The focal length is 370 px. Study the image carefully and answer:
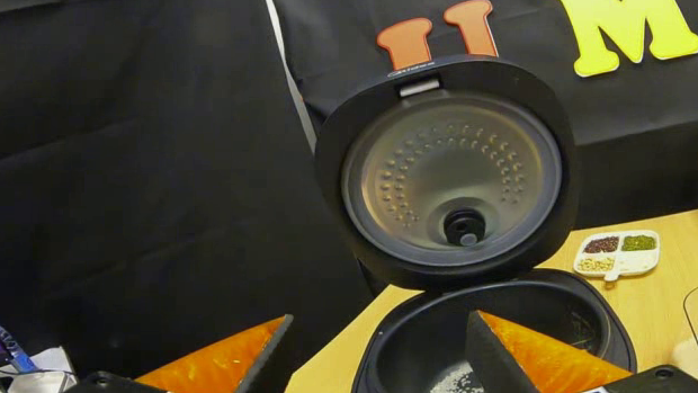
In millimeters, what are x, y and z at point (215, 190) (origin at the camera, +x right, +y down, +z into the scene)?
(-351, -11, 899)

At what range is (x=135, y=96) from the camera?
744mm

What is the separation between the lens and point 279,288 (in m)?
1.011

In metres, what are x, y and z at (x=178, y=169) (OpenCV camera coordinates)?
(-0.432, -0.067, 0.834)

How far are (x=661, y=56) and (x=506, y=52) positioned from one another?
0.390 meters

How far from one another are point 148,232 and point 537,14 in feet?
3.624

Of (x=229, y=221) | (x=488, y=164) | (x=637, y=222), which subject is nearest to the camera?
(x=488, y=164)

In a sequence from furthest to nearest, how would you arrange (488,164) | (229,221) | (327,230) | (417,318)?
(327,230)
(229,221)
(417,318)
(488,164)

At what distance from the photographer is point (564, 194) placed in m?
0.276

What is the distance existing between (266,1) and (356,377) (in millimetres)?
1134

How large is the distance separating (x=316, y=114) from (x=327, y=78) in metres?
0.125

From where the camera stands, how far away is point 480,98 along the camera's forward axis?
235 millimetres

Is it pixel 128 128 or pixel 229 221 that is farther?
pixel 229 221

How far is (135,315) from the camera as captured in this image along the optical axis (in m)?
0.747

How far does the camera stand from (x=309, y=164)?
3.532 feet

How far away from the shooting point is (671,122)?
0.548 meters

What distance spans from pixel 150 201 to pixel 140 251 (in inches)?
5.65

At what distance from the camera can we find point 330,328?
1.110 meters

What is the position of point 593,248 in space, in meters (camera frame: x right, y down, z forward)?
(0.432, 0.118, 0.531)

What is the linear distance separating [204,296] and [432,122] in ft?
2.769

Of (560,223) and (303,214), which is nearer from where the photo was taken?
(560,223)

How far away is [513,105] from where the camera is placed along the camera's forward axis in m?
0.232

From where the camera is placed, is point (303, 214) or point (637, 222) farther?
point (303, 214)
